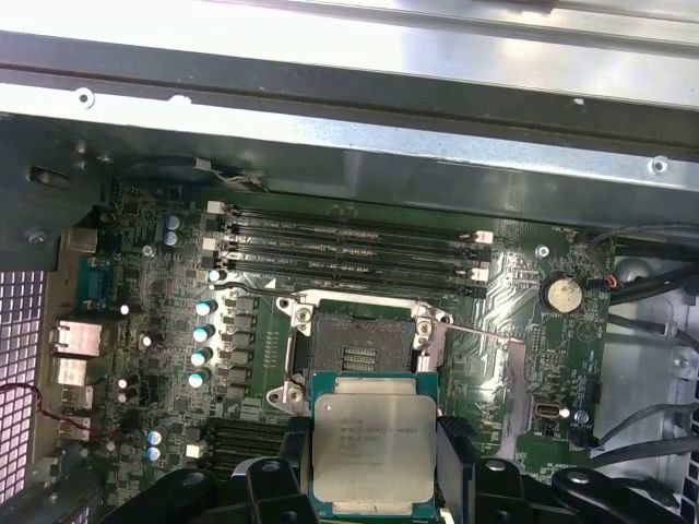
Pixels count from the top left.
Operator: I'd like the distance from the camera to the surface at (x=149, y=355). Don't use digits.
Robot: twenty-five centimetres
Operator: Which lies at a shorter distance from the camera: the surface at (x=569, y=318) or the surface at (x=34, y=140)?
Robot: the surface at (x=34, y=140)
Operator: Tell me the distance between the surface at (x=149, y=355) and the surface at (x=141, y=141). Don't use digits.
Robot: fourteen centimetres
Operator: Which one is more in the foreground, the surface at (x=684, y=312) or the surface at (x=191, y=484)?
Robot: the surface at (x=191, y=484)
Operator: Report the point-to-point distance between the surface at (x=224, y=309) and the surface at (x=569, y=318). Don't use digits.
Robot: twenty centimetres
